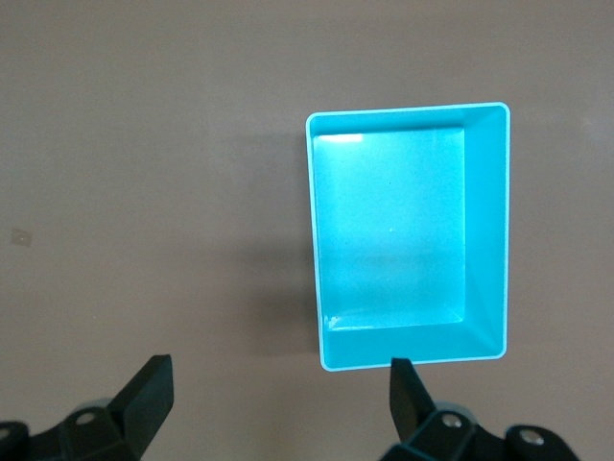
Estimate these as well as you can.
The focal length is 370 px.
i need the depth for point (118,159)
20.8 inches
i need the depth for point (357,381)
23.0 inches
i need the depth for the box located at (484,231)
20.1 inches
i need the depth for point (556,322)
22.8 inches
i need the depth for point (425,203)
21.6 inches
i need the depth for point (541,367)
23.2 inches
